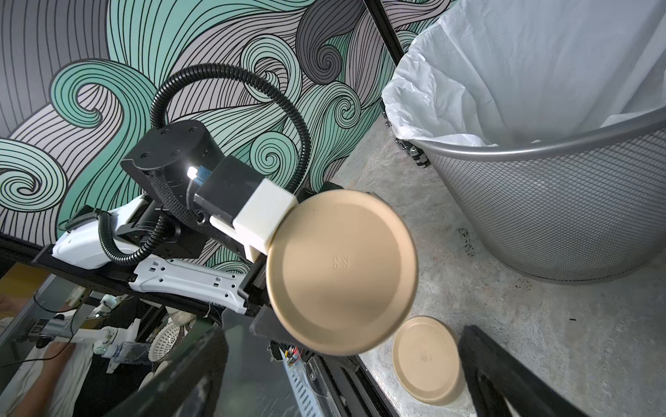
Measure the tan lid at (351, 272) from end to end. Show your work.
Actual size ~ 7.7 cm
Edge pixels: (266, 272), (417, 272)
Size in the image = 417 - 266 = 151 px
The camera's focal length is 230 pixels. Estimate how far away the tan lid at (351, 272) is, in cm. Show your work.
Depth = focal length * actual size / size in the image = 230 * 7.7 / 151 = 11.7 cm
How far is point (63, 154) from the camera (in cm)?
49.9
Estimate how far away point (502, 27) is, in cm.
29.6
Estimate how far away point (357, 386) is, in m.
0.404
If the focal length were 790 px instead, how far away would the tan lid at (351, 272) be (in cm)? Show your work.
Depth = focal length * actual size / size in the image = 790 * 7.7 / 151 = 40.3 cm
